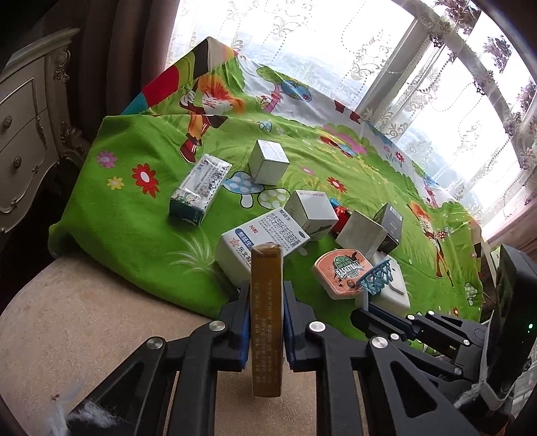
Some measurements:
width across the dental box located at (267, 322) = 1.4 centimetres
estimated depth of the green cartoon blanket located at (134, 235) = 14.1 centimetres
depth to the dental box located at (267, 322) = 8.3 centimetres
